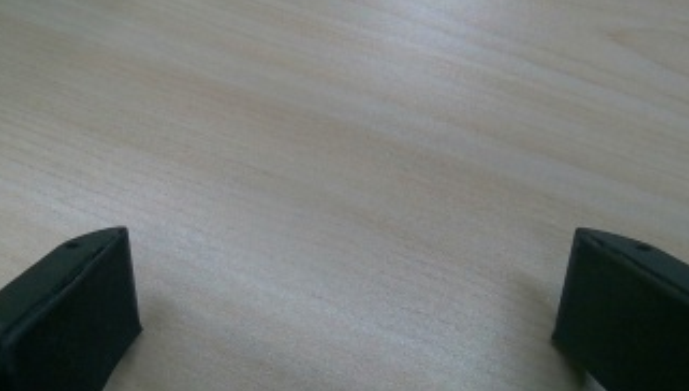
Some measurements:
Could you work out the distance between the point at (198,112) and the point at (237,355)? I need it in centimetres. 6.6cm
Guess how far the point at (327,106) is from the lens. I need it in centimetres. 12.9cm
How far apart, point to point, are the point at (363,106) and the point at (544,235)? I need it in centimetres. 5.6cm
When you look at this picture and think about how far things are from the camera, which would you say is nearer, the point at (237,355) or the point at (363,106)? The point at (237,355)
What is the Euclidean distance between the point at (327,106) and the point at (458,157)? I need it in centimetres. 3.7cm
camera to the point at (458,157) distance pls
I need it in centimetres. 12.3cm
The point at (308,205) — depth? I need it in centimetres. 11.3cm
